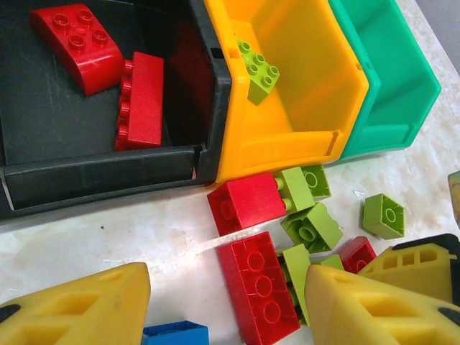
How far is the orange-yellow bin at (316, 137) from the end effector fingertips in millimetres? Leave out the unit.
153

What's the camera's distance to the black plastic bin at (101, 176) in millimetres? Leave out the unit.
142

What is the lateral distance, with direction, from the gripper tips to the black plastic bin at (101, 176) in millimetres?
63 left

